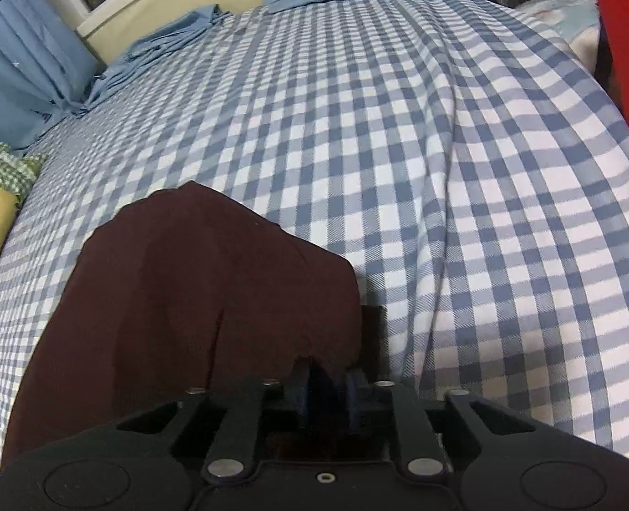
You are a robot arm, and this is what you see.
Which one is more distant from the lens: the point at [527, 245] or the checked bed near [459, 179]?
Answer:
checked bed near [459, 179]
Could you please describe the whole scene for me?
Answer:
The view looks across a surface covered with a checked cloth, with some plain fabric lying on it close to the camera. More cloth is bunched up near the top left corner, and something red shows at the upper right edge. Part of a robotic gripper is visible along the bottom.
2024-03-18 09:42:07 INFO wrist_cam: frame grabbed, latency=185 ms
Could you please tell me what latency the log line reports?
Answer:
185 ms
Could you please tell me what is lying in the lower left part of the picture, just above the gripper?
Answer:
A dark brown piece of fabric.
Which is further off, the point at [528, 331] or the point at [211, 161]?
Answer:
point at [211, 161]
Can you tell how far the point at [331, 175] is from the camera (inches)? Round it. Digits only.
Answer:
13
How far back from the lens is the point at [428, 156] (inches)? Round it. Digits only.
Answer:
11
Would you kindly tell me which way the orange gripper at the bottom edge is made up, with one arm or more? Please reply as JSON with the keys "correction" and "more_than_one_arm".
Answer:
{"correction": "The gripper is black, not orange.", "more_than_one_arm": true}
